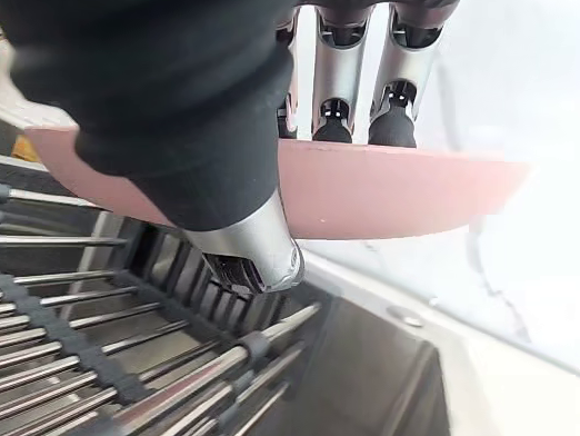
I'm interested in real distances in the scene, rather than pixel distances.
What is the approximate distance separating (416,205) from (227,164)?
0.206ft

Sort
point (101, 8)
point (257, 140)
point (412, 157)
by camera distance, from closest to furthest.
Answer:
point (101, 8)
point (257, 140)
point (412, 157)

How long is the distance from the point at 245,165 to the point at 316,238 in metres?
0.050

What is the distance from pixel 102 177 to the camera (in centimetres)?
10.8

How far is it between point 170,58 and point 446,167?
0.078 metres

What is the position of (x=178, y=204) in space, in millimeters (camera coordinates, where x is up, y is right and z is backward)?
(3, -21, -63)

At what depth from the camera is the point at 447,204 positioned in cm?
10.0

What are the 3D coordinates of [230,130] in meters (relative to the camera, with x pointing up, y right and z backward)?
(0.013, -0.009, -0.051)

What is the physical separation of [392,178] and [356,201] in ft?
0.036

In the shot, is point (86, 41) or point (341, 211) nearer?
point (86, 41)

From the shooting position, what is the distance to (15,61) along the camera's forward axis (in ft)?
0.150

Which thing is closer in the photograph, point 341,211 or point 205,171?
point 205,171

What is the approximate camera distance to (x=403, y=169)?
0.088 meters

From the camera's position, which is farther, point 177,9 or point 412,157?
point 412,157

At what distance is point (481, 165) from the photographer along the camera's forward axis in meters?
0.097

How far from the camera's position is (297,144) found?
86 millimetres

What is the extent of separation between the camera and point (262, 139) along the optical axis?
0.192ft

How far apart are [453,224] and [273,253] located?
5.9cm

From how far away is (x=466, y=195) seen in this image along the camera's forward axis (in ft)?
0.325

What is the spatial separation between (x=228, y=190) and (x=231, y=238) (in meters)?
0.016

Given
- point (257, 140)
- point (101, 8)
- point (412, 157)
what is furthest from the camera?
point (412, 157)

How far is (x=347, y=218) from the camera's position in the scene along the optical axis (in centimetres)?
9.4

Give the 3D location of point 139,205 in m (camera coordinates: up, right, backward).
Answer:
(0.004, -0.051, -0.113)
